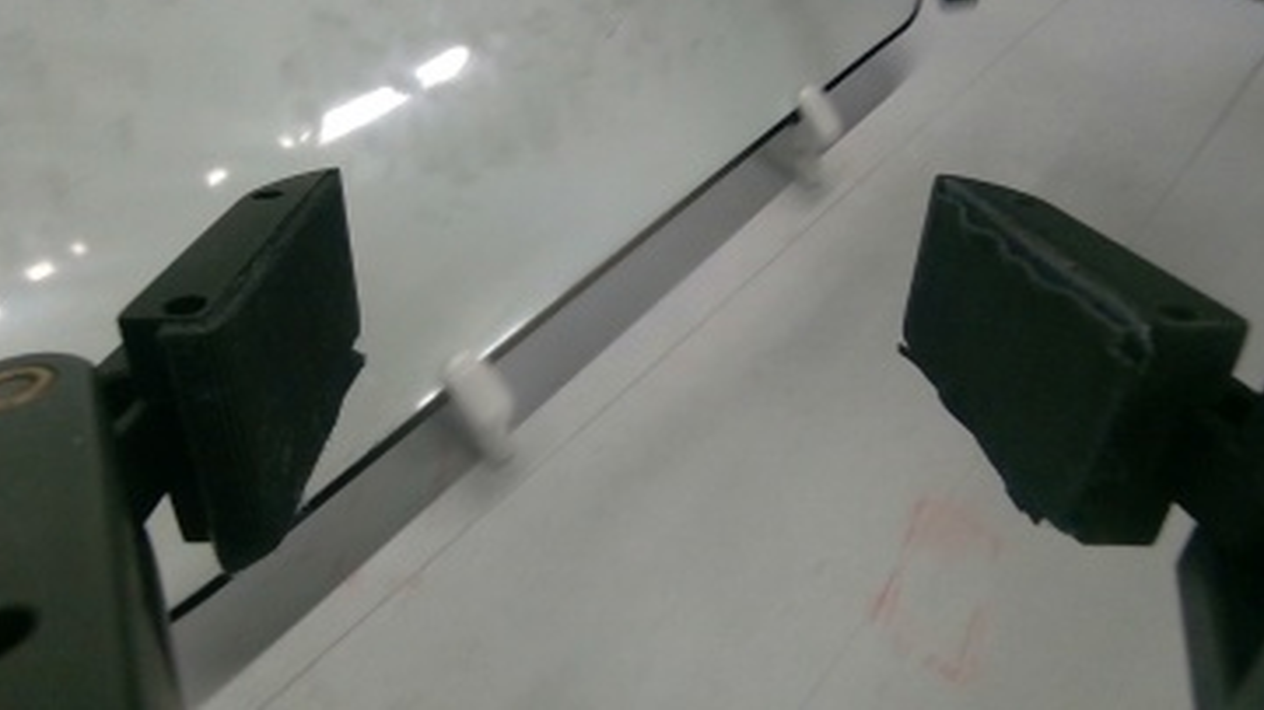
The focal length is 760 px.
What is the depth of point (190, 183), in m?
0.18
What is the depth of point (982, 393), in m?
0.09
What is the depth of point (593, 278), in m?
0.23
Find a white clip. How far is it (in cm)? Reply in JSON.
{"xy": [477, 386], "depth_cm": 20.2}
